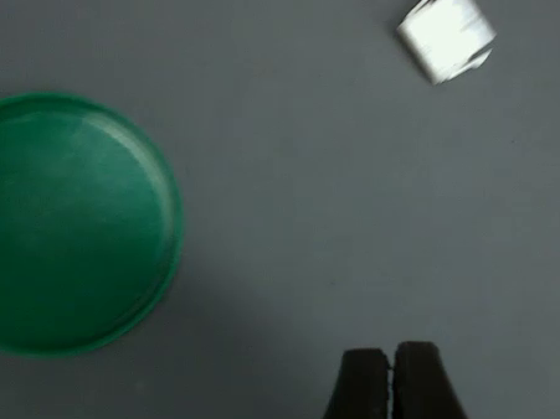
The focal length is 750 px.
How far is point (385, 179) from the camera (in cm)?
27.4
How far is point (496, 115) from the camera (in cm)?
27.8
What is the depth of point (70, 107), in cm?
25.7
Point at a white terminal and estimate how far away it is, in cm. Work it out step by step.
Position in the image: (445, 31)
Endpoints: (411, 55), (479, 10)
Span in pixels = sqrt((479 - 411)^2 + (55 - 10)^2) = 82 px
Actual span ≈ 2.8 cm
Distance from the camera = focal length * actual span / span in pixels = 750 * 2.8 / 82 = 25.6 cm
